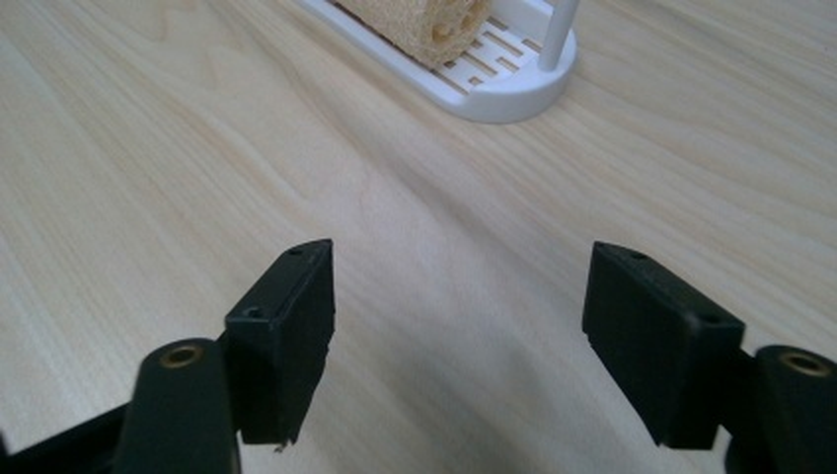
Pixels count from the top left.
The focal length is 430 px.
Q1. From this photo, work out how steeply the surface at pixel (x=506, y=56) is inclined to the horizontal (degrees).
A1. 2 deg

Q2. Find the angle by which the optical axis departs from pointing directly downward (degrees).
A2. 28 deg

